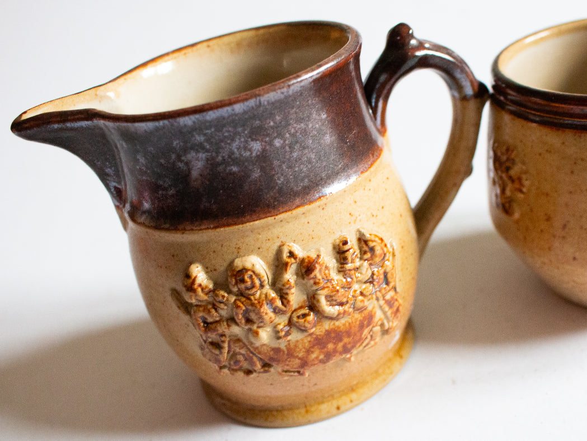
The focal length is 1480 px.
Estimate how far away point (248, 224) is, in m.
0.38
